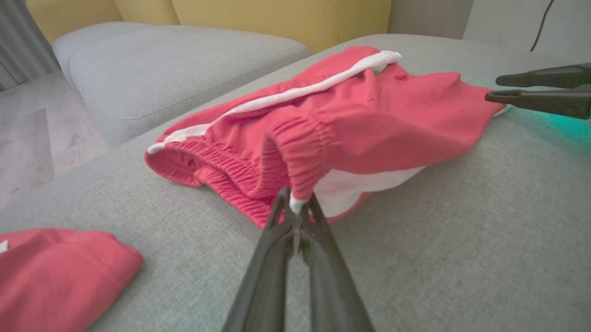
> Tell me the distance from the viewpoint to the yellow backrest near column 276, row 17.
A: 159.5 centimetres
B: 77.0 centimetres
B
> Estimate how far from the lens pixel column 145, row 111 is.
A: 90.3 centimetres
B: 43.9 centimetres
B
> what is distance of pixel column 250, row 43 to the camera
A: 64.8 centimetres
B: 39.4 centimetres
A
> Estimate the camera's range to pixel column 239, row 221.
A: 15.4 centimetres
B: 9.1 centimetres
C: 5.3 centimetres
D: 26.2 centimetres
A
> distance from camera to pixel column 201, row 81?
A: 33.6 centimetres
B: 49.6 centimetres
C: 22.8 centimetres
B
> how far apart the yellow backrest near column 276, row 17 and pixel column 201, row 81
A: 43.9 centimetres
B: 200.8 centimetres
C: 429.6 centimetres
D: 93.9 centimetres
A
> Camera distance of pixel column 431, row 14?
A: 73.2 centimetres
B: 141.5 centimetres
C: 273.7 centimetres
A
